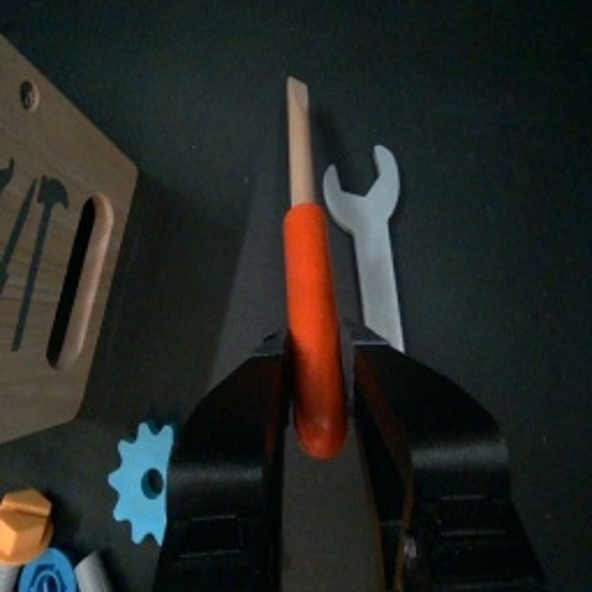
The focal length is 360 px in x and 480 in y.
Input: the depth at the grey flat open-ended wrench at (371, 243)?
[A] 0.173 meters
[B] 1.406 meters
[C] 0.699 meters
[D] 0.348 meters
Output: A
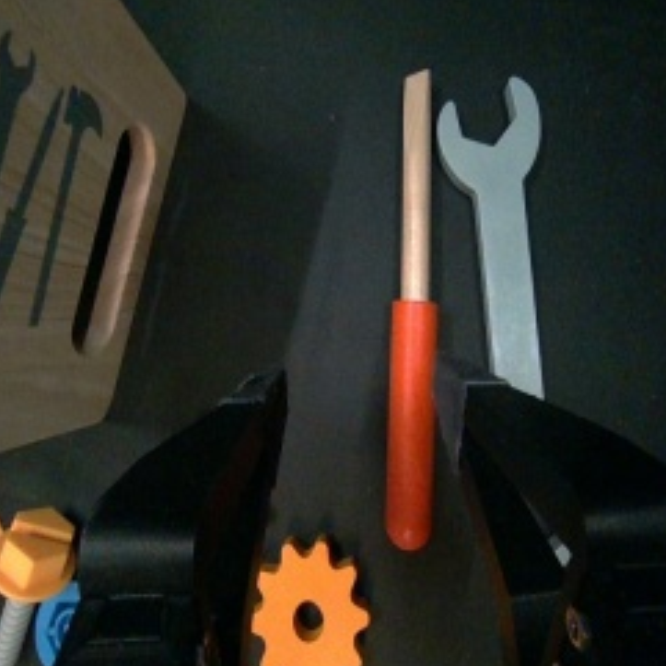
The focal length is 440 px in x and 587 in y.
Input: the depth at the nail file at (410, 321)?
[A] 0.544 meters
[B] 1.021 meters
[C] 0.290 meters
[D] 0.155 meters
Output: D
